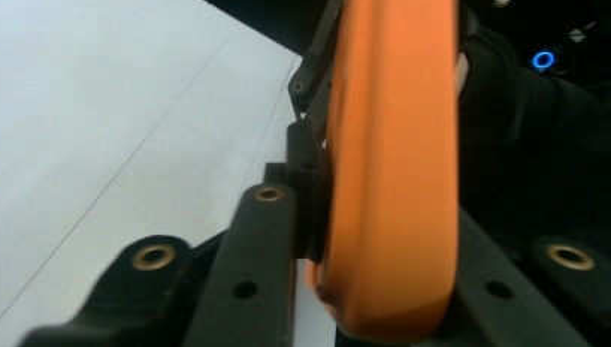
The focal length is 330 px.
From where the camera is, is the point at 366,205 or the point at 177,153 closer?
the point at 366,205

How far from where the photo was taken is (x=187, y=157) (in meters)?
0.284

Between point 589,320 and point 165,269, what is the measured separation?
73 millimetres

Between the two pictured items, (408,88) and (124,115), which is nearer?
(408,88)

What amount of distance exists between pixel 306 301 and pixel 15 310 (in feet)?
0.588

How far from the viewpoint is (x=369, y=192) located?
0.061m

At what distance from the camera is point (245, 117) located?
35.4 cm

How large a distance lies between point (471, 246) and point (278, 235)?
4.0 centimetres

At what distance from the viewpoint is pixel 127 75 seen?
30.7 cm

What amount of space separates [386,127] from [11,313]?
0.216 metres

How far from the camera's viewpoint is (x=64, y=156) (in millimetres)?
231

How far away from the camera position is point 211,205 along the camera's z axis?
26.7 centimetres

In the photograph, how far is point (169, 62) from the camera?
1.138ft

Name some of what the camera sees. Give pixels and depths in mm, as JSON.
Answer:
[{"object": "case", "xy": [393, 168], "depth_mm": 61}]

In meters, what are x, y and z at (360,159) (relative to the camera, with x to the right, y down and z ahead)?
(0.011, -0.003, 0.065)

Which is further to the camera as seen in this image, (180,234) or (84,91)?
(84,91)

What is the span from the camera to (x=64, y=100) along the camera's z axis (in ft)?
0.846

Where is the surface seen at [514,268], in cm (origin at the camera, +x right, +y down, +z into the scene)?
(3.9, 1.8, 6.0)
